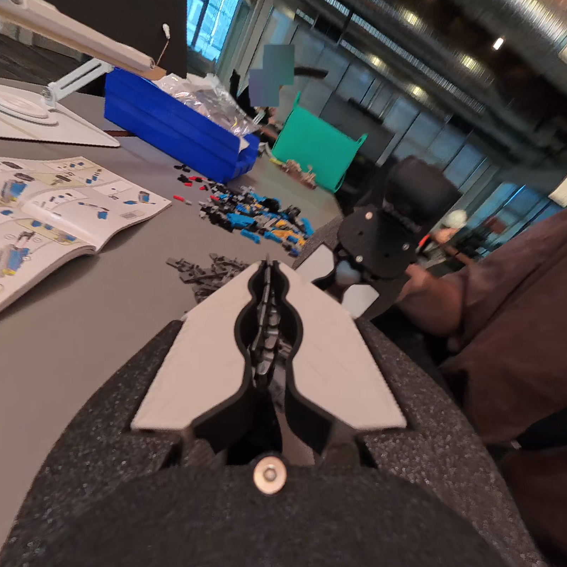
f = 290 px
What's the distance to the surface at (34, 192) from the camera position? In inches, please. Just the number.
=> 9.7
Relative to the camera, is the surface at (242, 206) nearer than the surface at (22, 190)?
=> nope
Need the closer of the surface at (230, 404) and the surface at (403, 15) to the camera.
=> surface at (230, 404)
